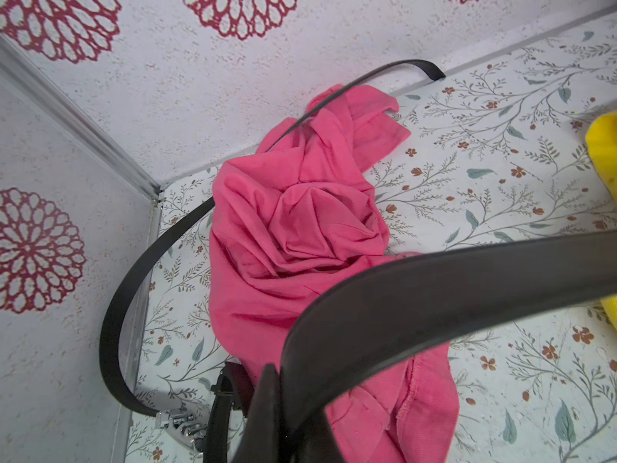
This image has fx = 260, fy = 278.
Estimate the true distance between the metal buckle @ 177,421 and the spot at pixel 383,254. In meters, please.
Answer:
0.345 m
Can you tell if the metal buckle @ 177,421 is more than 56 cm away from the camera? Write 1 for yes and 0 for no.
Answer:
0
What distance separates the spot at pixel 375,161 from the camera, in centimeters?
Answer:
44.0 cm
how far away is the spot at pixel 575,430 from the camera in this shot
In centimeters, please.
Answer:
25.8 cm
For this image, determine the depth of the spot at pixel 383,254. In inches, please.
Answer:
13.5 in
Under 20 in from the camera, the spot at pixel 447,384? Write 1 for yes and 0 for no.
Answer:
1
